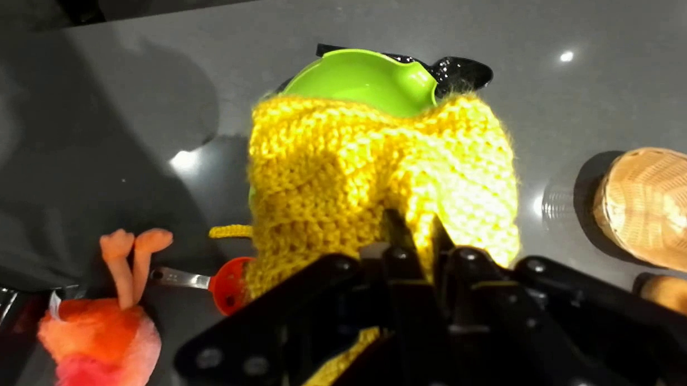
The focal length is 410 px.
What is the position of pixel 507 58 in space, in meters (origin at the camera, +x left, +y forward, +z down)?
(-0.233, 0.585, -0.191)

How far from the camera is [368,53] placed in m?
0.428

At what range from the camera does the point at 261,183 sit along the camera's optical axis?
0.625 feet

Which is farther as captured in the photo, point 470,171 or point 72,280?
point 72,280

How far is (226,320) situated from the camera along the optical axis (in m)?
0.094

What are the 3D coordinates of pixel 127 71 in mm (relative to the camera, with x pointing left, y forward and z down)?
(241, 457, -137)

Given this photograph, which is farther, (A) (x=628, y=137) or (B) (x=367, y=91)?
(A) (x=628, y=137)

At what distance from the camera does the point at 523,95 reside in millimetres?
582

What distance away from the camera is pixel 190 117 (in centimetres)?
46.5

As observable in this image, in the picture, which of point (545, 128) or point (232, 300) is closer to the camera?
point (232, 300)

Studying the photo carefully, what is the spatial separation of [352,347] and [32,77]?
483mm

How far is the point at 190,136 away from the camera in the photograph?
18.18 inches

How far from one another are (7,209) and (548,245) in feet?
2.071

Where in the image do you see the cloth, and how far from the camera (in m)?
[317, 179], 0.180 m

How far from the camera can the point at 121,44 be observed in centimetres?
46.1

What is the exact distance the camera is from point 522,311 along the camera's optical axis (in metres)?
0.094

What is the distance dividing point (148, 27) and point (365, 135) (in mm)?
408

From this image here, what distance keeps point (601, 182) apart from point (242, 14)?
0.519 m
